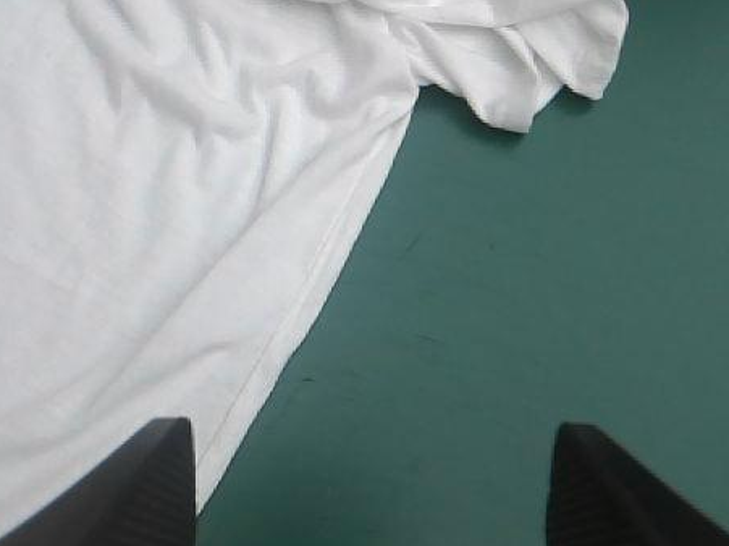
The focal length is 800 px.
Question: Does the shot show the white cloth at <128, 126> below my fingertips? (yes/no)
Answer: no

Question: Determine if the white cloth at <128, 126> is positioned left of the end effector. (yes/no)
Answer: yes

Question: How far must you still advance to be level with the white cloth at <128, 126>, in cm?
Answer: ~26.2 cm

